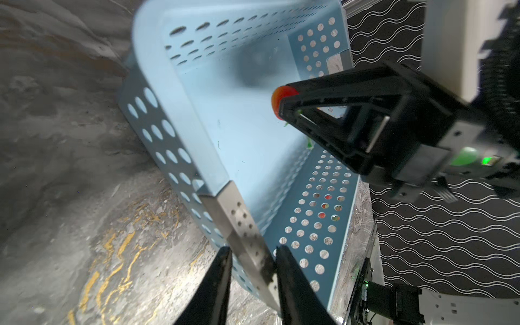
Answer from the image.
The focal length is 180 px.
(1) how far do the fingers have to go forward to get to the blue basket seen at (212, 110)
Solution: Approximately 4.2 inches.
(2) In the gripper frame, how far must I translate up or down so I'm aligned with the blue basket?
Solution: Up 1.8 inches.
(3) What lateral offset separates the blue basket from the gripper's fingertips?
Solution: Left 1.6 inches.
